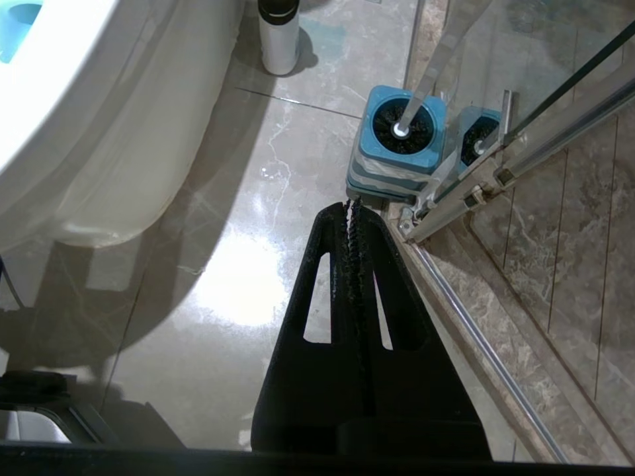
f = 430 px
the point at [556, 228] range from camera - 69.1 cm
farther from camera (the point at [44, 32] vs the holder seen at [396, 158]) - The holder seen at [396, 158]
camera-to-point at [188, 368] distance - 62.3 cm
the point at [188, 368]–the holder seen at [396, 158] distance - 42.0 cm
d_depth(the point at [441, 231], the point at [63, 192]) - 27.6 cm
